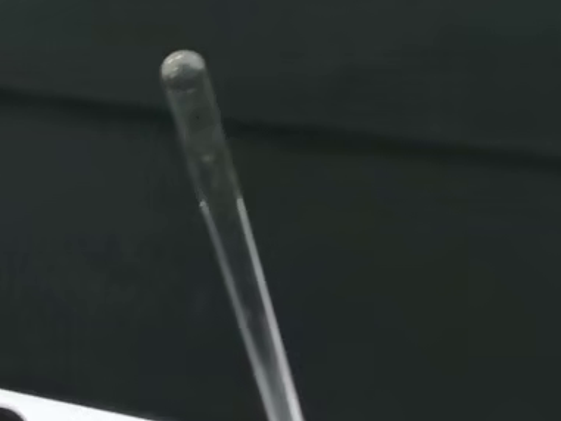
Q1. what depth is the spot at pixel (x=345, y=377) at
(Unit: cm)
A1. 39.7 centimetres

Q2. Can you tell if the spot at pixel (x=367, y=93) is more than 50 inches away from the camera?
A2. no

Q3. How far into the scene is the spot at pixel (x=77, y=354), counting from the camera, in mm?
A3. 422 millimetres

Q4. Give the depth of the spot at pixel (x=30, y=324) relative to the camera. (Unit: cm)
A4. 43.6 centimetres

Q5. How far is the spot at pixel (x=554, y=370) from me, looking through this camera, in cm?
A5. 38.9 centimetres

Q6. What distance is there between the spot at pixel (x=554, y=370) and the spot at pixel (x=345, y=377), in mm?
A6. 90 millimetres

